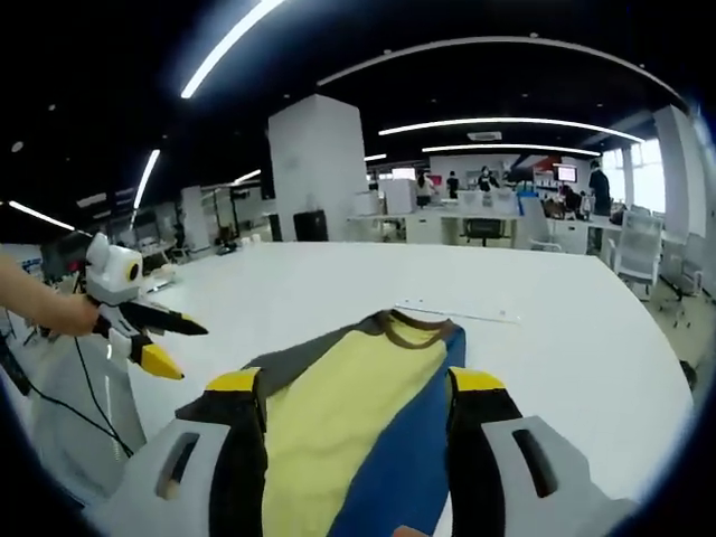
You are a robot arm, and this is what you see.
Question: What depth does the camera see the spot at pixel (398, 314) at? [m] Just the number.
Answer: 0.454

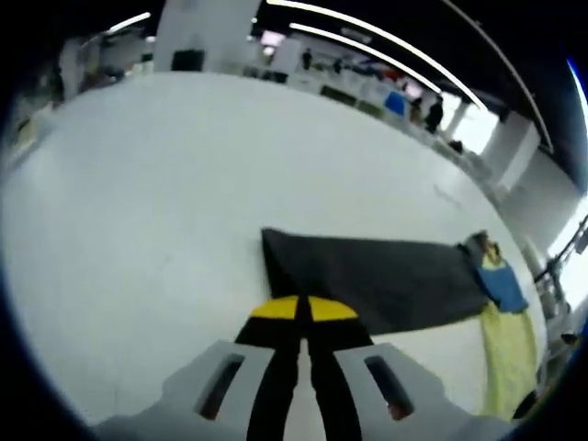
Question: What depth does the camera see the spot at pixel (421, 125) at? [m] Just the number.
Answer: 1.957

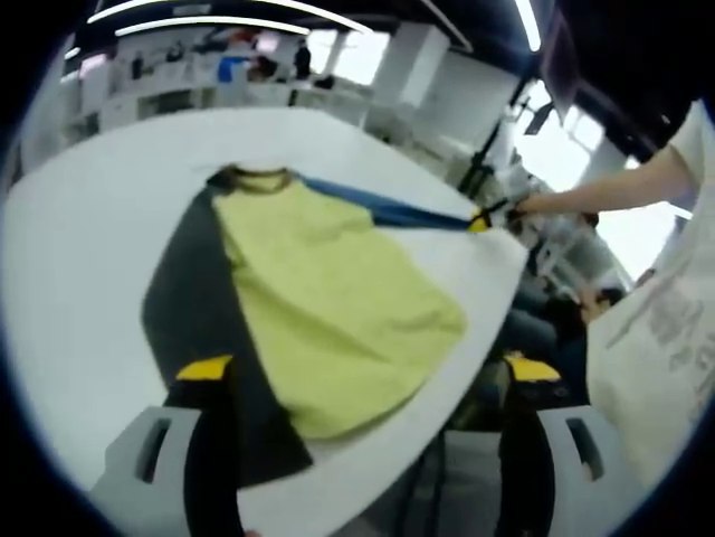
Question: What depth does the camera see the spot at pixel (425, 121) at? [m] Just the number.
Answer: 4.548

